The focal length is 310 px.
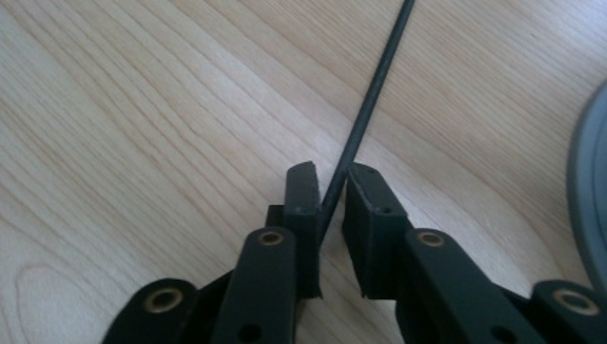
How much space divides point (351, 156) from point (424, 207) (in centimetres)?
3.2

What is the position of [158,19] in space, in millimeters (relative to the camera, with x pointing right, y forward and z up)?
(-65, 139, 68)

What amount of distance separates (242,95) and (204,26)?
0.040 m

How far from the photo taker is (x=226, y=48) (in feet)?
0.438

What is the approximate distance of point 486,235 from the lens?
0.357 ft

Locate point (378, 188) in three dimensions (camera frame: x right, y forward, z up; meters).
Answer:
(0.020, 0.082, -0.004)

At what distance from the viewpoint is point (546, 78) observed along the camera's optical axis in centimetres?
12.7

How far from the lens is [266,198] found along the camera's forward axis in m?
0.114

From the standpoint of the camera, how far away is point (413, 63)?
0.426 feet

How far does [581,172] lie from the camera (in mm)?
111

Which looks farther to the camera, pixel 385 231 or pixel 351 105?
pixel 351 105

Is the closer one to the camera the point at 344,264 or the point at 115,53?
the point at 344,264

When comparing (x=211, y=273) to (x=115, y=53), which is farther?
(x=115, y=53)

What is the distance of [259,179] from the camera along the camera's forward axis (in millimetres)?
116

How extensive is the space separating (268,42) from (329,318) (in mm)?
112

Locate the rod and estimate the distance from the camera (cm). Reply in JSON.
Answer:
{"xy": [380, 79], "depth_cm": 12.6}

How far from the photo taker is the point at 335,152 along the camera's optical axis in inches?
4.68

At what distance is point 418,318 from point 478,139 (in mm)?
82
